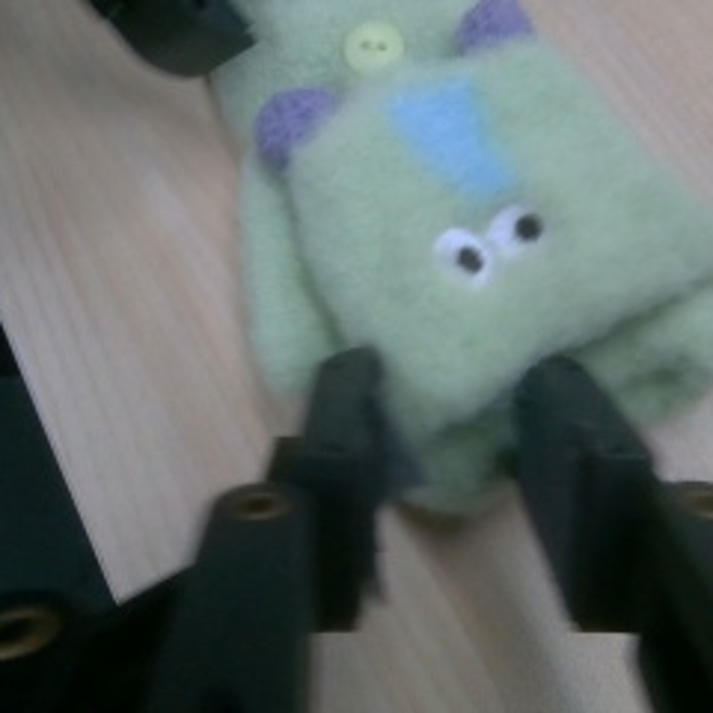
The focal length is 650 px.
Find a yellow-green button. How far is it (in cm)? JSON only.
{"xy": [375, 40], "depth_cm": 12.4}
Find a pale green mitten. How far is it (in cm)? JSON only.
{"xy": [476, 236], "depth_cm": 8.9}
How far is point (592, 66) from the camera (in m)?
0.142
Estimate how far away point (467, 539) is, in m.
0.117
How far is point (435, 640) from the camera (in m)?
0.112
